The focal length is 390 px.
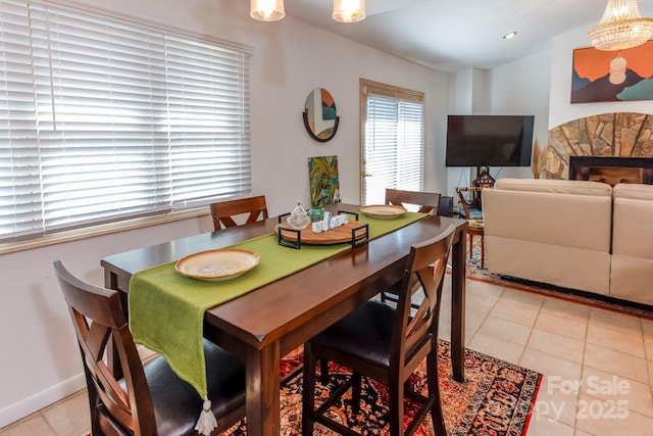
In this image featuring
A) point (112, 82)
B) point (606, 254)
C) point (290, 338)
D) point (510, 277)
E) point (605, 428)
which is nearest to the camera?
point (290, 338)

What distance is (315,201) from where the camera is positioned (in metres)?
3.63

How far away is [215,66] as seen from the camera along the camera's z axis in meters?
2.68

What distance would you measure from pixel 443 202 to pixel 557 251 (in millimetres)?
2592

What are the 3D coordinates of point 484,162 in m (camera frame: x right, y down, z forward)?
(2.33, -0.81, 5.80)

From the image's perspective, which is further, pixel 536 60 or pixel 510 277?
pixel 536 60

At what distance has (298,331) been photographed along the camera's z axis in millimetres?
1131

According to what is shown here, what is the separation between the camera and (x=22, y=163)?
73.4 inches

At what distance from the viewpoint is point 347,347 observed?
1532mm

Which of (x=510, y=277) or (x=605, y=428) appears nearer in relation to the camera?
(x=605, y=428)

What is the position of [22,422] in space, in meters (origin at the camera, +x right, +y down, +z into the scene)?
(-1.48, 0.99, 1.91)

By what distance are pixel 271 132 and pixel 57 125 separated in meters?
1.51

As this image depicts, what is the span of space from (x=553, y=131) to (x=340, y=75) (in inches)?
139

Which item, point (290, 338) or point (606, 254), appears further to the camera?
point (606, 254)

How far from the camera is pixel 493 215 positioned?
3344 mm

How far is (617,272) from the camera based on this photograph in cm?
289

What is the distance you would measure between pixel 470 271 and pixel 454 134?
2610 mm

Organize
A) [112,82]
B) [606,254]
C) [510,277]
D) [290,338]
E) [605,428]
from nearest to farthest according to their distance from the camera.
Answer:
1. [290,338]
2. [605,428]
3. [112,82]
4. [606,254]
5. [510,277]

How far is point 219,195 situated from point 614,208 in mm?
2810

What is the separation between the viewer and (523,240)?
3262 mm

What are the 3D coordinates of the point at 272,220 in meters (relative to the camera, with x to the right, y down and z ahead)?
(-0.31, 0.01, 2.26)

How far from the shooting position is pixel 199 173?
266 cm

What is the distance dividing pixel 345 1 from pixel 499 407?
6.80ft
